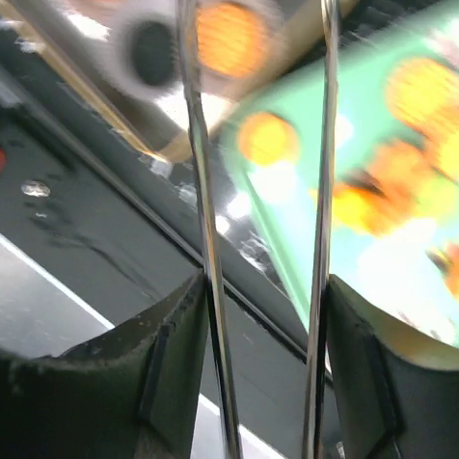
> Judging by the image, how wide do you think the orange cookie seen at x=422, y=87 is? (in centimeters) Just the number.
5.7
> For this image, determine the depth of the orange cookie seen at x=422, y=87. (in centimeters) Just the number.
28.6
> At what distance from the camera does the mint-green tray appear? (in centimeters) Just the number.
35.9
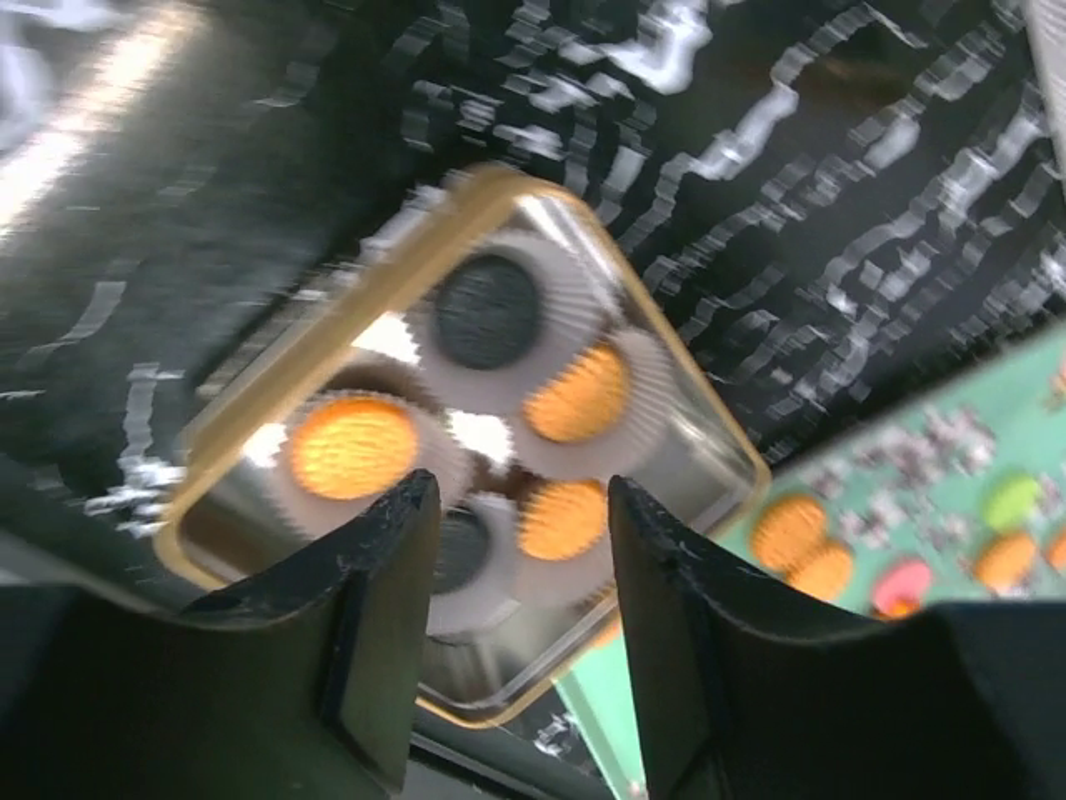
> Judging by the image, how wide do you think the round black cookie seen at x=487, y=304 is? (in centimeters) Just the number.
4.3
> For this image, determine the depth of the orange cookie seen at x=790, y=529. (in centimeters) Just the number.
37.4
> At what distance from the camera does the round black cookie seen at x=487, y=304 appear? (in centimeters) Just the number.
25.2
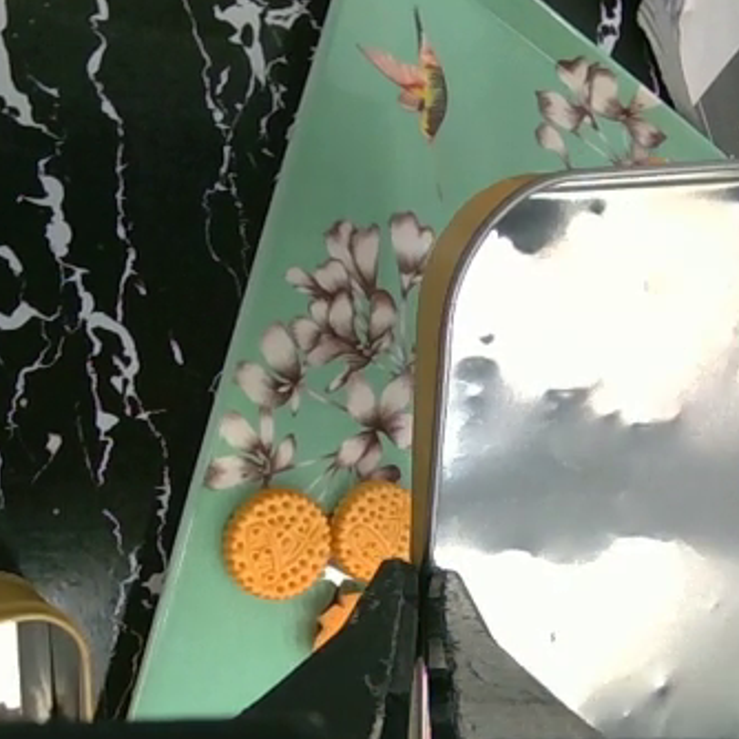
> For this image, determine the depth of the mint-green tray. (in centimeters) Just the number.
41.1
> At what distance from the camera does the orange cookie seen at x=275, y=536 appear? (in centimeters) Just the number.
36.7
